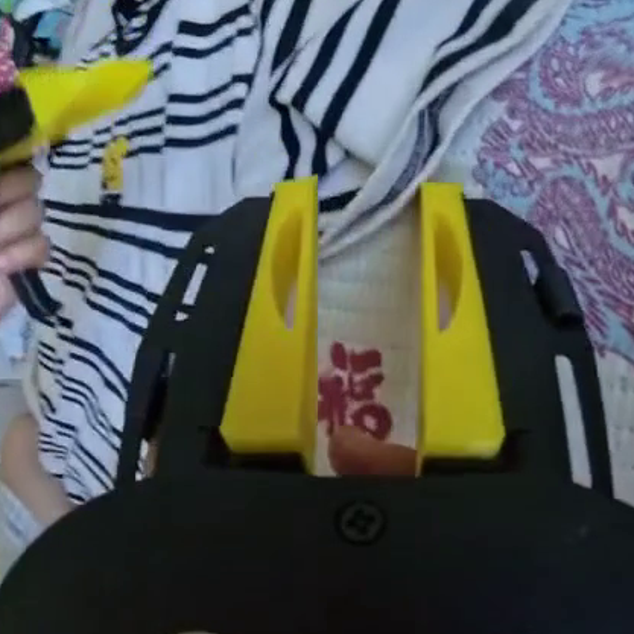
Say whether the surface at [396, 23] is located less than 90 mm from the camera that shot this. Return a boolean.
False
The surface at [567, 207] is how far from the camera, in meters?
Around 0.142 m
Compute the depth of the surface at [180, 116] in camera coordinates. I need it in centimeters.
Around 32.3 cm
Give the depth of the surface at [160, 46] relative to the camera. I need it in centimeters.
Around 35.2 cm
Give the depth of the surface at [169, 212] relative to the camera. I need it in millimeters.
Around 341 mm
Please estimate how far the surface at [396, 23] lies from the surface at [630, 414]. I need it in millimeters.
Around 205 mm
